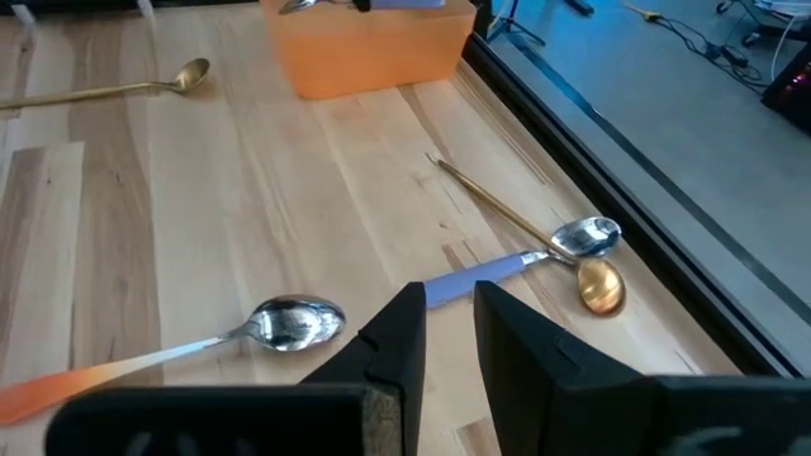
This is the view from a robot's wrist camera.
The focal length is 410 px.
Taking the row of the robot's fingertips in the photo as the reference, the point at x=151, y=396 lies below it.
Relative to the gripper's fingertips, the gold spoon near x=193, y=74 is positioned 21cm left, 6cm up and 29cm forward.
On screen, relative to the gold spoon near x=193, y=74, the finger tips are lower.
